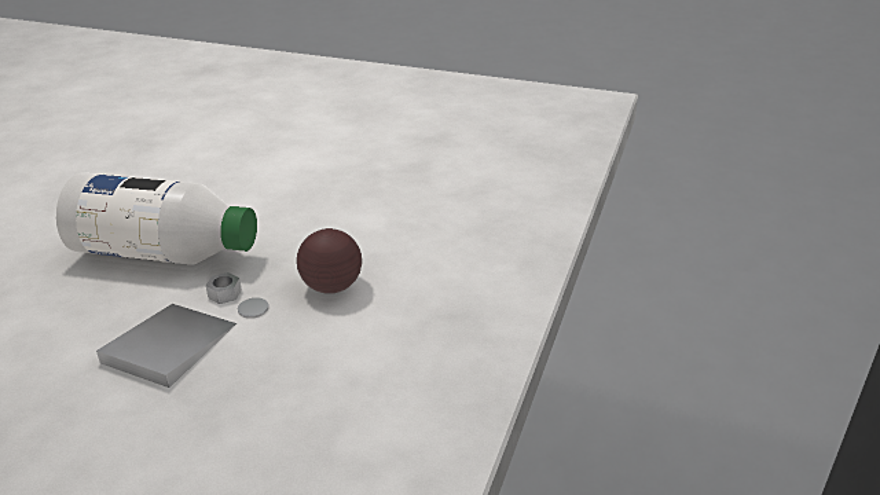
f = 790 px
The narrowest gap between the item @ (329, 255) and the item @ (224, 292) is 0.04 m.
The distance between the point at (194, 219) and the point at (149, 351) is 0.10 m.
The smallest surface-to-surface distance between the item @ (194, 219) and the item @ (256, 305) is 0.04 m.
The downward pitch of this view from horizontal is 33°.
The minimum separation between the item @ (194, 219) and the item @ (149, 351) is 0.03 m.
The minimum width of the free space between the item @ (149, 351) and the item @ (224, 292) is 0.01 m.
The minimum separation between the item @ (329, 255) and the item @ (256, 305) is 0.03 m.
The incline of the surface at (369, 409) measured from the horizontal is 0°.
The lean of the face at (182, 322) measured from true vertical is 81°.
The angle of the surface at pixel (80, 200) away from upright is 51°.
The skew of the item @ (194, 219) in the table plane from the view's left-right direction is 11°.
